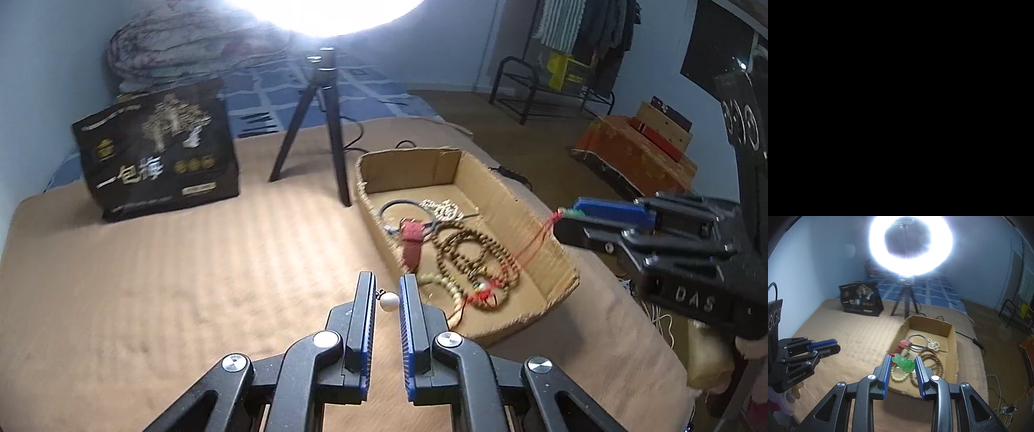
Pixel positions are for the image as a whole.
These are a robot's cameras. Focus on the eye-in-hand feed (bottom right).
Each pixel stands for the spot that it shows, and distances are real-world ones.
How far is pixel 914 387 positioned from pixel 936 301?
0.541 metres

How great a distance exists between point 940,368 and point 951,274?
1549mm

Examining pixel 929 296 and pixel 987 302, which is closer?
pixel 929 296

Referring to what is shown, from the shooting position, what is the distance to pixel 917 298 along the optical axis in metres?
0.650

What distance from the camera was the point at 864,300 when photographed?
444 mm

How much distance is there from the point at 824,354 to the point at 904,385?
7.97 inches

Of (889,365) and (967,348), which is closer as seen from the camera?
(889,365)

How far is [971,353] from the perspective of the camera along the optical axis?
1.031ft

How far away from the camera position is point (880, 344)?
13.80 inches

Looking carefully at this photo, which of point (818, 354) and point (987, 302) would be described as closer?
point (818, 354)

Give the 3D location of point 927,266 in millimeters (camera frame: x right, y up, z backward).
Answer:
(79, 204, -265)

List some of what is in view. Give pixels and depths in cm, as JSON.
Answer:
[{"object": "green gourd-shaped pendant", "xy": [903, 364], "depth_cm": 12.2}]

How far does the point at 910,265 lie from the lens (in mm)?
285

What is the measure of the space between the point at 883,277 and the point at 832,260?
61.8 centimetres

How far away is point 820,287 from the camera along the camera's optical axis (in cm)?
52.5

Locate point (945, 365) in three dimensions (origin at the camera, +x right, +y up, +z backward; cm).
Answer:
(13.3, -10.6, -28.2)

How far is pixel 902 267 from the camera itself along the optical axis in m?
0.298

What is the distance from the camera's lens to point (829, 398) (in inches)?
1.82
